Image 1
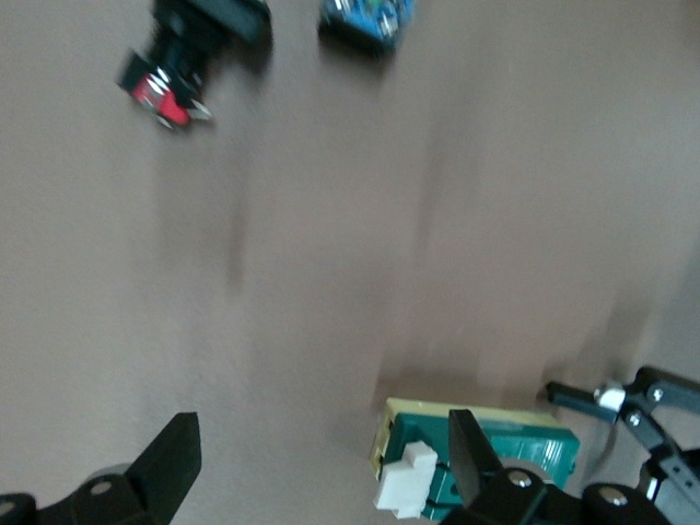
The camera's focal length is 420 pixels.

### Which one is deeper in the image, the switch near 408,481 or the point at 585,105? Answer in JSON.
{"answer": "point at 585,105"}

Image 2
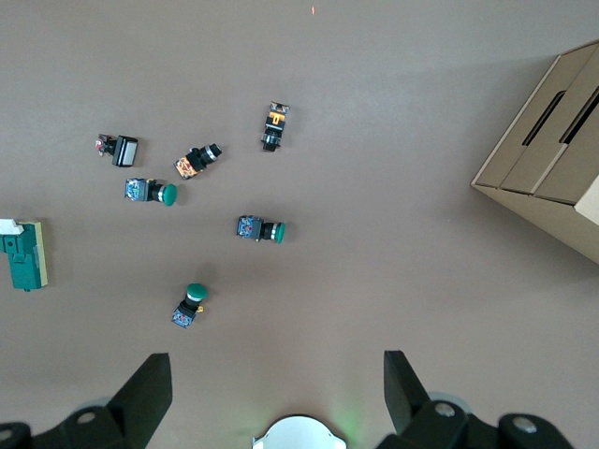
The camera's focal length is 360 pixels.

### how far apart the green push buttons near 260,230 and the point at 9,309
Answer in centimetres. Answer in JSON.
{"answer_cm": 52.0}

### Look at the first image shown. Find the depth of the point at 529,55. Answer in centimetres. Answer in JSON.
{"answer_cm": 22.2}

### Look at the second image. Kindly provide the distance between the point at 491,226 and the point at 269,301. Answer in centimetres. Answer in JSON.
{"answer_cm": 42.1}

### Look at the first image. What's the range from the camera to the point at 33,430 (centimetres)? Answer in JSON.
{"answer_cm": 20.4}

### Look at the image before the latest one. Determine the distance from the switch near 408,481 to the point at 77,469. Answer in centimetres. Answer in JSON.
{"answer_cm": 16.8}

